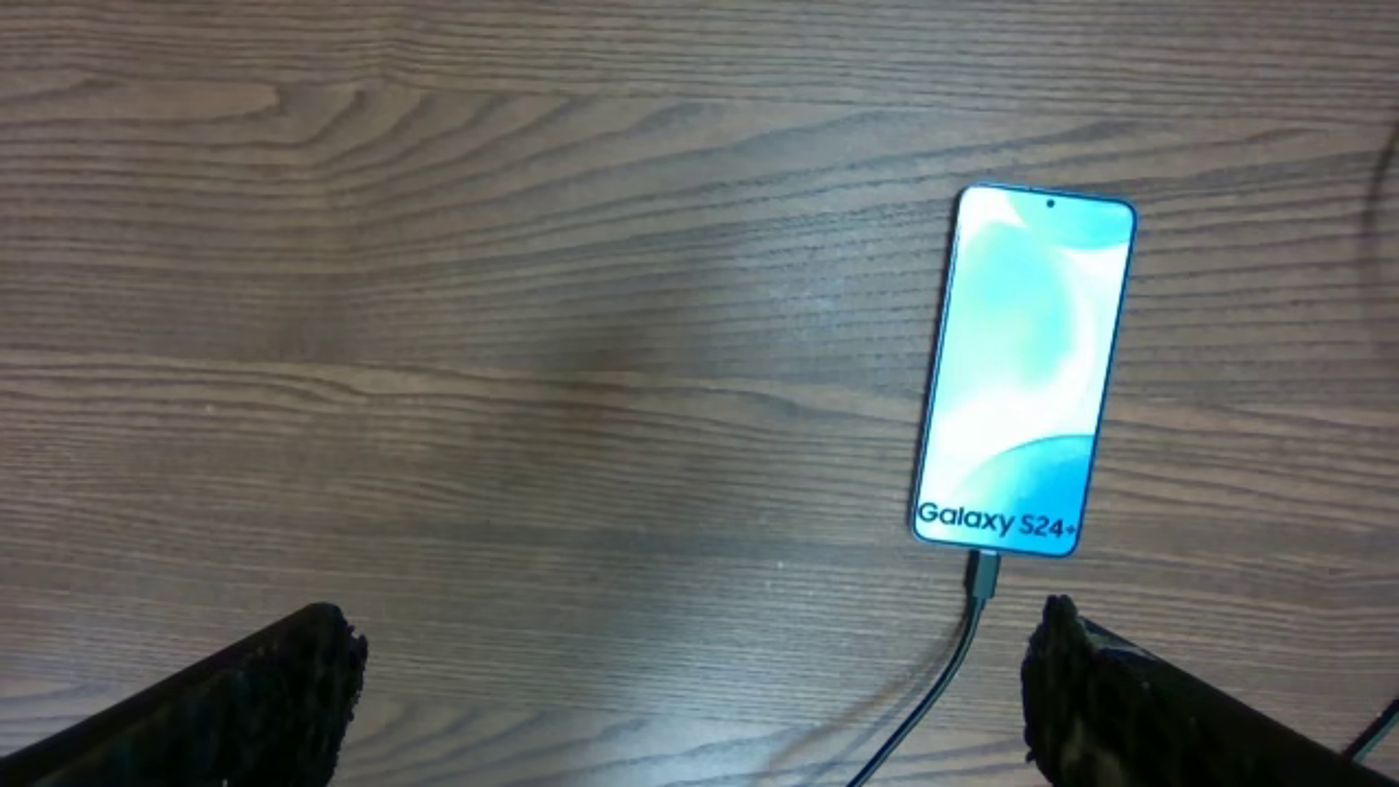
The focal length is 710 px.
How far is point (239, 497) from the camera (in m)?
0.332
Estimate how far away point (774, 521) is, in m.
0.326
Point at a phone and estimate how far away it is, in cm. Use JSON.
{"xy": [1041, 241], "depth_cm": 30.2}
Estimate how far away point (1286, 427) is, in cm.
31.6
